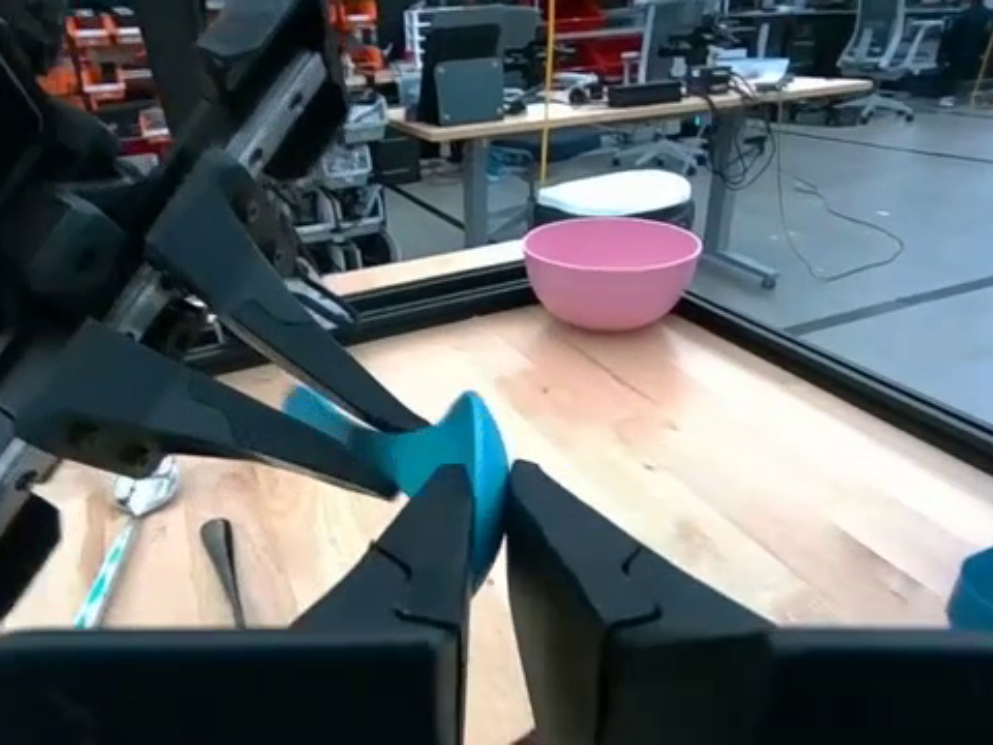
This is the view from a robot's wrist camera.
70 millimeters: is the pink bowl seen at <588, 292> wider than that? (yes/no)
Yes.

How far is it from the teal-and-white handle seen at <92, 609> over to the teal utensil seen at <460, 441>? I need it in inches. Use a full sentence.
Measured point to point, the teal-and-white handle seen at <92, 609> and the teal utensil seen at <460, 441> are 12.0 inches apart.

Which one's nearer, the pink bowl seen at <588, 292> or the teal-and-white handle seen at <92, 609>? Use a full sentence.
For the pink bowl seen at <588, 292> versus the teal-and-white handle seen at <92, 609>, closer to the camera is the teal-and-white handle.

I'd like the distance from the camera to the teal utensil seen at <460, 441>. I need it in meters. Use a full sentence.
Relative to the camera, the teal utensil seen at <460, 441> sits at a depth of 0.112 meters.

